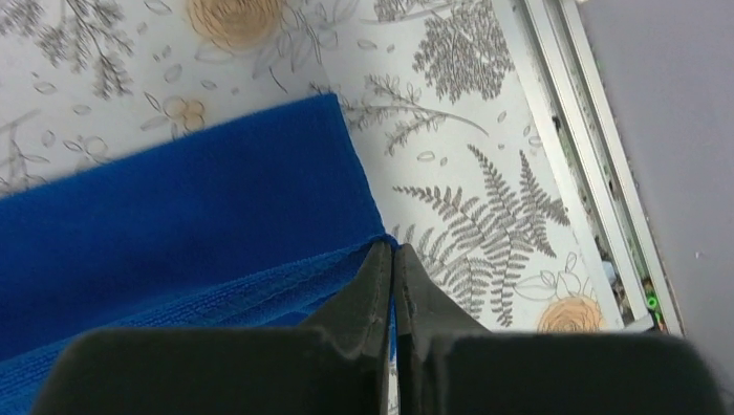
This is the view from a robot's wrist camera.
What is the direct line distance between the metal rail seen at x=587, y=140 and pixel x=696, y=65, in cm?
My estimate is 6.2 centimetres.
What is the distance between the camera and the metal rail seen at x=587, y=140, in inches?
The metal rail seen at x=587, y=140 sits about 9.8 inches away.
